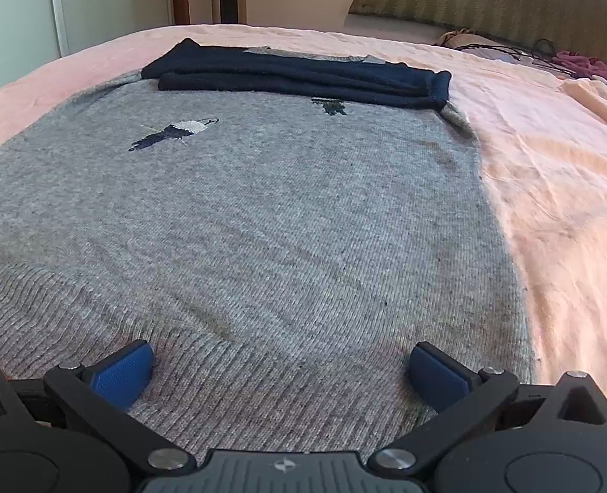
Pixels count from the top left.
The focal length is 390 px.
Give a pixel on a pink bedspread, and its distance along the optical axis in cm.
<600, 199>, 24 centimeters
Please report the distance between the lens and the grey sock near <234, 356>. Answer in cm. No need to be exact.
no grey sock visible
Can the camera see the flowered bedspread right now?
no
